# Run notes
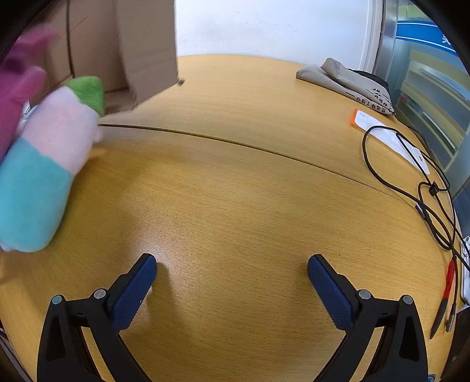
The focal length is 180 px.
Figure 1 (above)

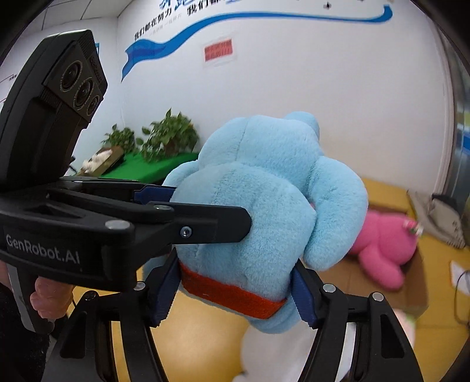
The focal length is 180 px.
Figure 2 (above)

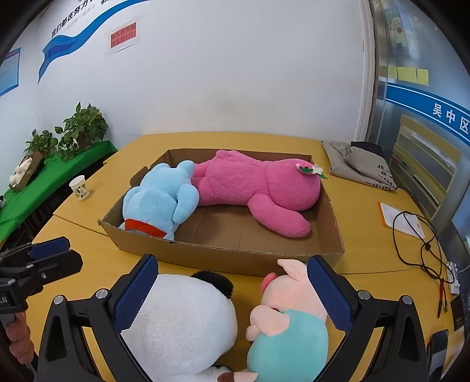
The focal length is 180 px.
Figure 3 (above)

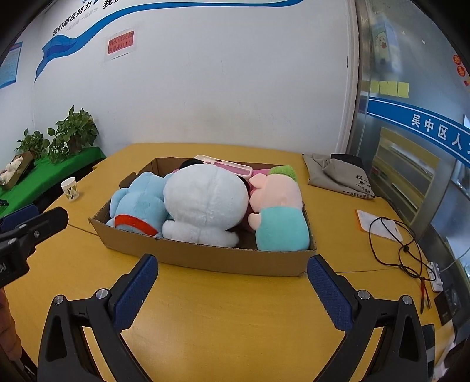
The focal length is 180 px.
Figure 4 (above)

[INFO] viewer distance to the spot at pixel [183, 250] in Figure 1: 0.119 metres.
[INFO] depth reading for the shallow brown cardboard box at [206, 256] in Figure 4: 0.290 metres.
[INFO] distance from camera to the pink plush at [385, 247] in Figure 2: 0.278 metres.
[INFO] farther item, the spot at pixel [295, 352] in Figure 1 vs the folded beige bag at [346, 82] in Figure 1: The folded beige bag at [346, 82] in Figure 1.
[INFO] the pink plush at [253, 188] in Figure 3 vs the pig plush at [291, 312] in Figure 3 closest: The pig plush.
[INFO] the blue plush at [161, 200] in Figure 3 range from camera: 0.308 metres.
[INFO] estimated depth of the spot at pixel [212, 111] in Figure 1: 0.239 metres.
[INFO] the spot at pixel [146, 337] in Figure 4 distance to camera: 0.201 metres.
